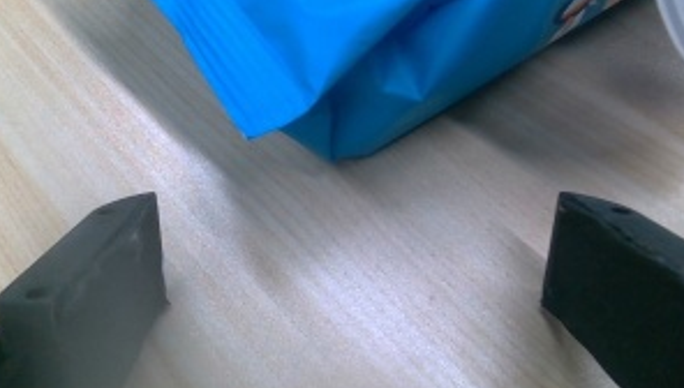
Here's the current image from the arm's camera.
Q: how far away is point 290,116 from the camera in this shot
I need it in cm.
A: 8.3 centimetres from the camera.
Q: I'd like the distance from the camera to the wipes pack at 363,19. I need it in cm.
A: 8.2 centimetres or so.
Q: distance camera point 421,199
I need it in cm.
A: 11.5 centimetres, roughly.
